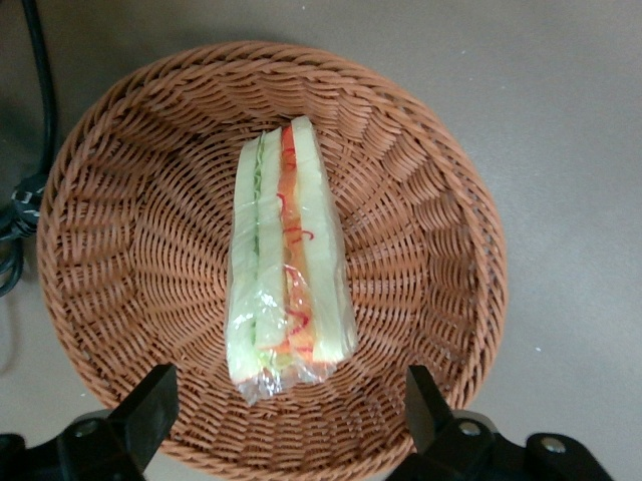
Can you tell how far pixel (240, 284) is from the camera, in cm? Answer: 17.7cm
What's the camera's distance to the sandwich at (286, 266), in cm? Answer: 17.6cm
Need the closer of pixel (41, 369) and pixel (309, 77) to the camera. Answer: pixel (309, 77)
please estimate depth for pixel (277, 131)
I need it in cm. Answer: 23.2cm
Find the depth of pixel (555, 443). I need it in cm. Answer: 9.4cm
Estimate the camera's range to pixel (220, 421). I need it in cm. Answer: 29.6cm
